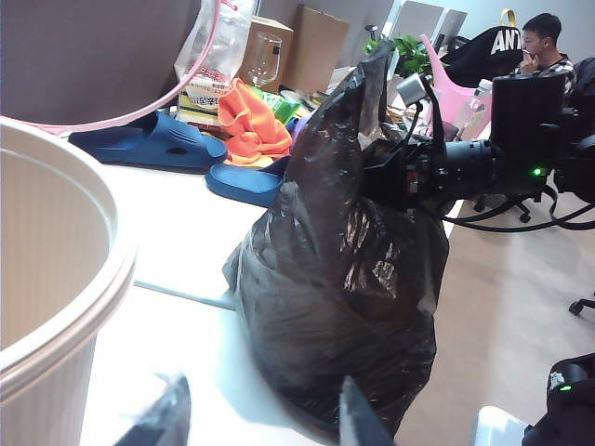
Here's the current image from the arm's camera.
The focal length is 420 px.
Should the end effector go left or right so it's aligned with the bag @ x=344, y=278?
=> Right.
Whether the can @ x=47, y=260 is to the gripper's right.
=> No.
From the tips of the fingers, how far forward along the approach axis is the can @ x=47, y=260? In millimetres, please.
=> 199 mm.
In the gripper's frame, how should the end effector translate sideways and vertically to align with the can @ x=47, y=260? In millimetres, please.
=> Left: 186 mm and down: 99 mm.
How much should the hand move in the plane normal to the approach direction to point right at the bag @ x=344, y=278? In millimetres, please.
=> Right: 41 mm and down: 138 mm.
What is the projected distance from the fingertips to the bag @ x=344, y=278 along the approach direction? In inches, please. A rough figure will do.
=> 9 in.
